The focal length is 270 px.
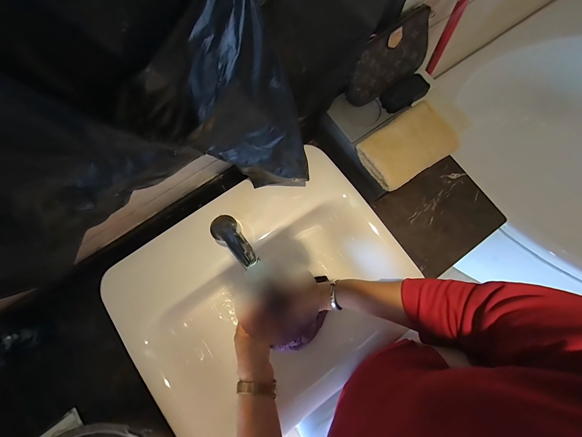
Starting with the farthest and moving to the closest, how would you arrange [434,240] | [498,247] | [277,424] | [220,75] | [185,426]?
1. [498,247]
2. [434,240]
3. [185,426]
4. [277,424]
5. [220,75]

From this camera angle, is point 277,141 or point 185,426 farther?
point 185,426

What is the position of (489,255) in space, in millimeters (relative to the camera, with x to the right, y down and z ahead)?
(816, 150, 1118)

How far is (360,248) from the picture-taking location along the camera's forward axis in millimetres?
601

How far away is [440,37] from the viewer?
653 mm

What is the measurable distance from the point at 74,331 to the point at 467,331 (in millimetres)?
709

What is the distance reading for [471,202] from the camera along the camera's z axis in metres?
0.706

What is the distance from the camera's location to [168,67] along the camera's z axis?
0.922 feet

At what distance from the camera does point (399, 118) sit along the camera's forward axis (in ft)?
1.777

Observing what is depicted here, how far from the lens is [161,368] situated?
0.507 metres

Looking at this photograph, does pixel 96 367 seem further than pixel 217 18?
Yes

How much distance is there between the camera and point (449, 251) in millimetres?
664

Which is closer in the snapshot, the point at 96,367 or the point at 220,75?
the point at 220,75

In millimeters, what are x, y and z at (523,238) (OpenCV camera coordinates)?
(803, 69, 942)

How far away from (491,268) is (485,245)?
18.3 centimetres

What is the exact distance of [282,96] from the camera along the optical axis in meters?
0.340

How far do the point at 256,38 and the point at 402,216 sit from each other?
1.791ft

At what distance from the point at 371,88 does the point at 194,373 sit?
0.672m

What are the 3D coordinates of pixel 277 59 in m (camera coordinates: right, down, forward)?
(-0.015, -0.179, 0.307)

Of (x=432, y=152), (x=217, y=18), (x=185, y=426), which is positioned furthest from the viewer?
(x=432, y=152)

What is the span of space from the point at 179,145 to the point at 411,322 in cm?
42.4

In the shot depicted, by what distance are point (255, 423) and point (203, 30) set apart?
1.565 ft

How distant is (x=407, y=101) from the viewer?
596 millimetres
